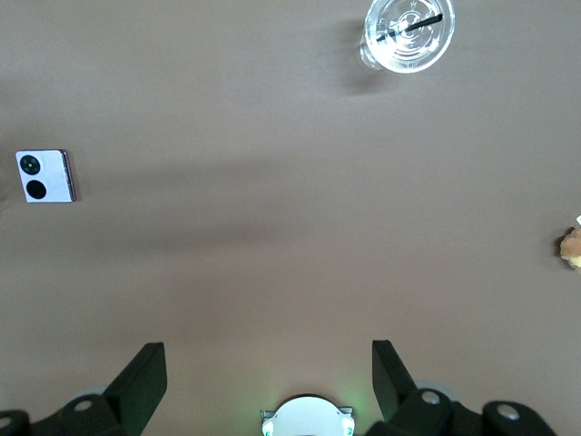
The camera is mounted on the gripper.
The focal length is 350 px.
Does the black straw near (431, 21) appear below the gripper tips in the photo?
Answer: no
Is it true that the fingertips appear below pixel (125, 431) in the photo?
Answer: no
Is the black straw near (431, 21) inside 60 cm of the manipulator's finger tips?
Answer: yes
